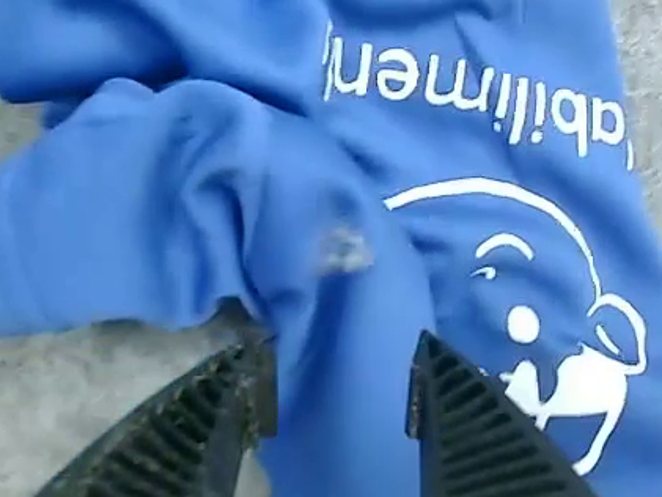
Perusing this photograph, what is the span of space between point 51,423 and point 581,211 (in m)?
0.170

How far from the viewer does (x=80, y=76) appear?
0.184 m

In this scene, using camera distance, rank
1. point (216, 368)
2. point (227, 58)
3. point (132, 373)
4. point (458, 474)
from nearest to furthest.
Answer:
1. point (458, 474)
2. point (216, 368)
3. point (227, 58)
4. point (132, 373)

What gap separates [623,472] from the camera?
0.741ft

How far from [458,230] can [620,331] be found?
0.064m

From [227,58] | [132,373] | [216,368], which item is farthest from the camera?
[132,373]

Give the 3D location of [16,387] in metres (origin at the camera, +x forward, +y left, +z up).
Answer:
(0.203, 0.090, -0.040)

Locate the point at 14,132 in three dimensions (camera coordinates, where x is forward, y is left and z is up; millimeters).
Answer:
(193, 85, 31)

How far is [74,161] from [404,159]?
8.8 cm

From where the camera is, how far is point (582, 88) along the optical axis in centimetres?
22.4

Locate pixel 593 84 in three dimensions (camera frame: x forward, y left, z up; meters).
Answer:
(0.225, -0.081, 0.051)

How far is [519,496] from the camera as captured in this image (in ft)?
0.302

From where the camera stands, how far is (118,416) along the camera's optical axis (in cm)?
21.0

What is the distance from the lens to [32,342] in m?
0.202

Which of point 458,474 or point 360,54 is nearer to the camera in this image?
point 458,474

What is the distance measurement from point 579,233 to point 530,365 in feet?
0.141

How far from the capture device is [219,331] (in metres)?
0.213

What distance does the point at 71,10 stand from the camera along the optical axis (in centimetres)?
17.9

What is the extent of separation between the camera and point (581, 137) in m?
0.220

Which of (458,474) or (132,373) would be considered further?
(132,373)

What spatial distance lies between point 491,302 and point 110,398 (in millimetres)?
116

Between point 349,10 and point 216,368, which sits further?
point 349,10

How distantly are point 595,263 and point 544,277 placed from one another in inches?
0.76
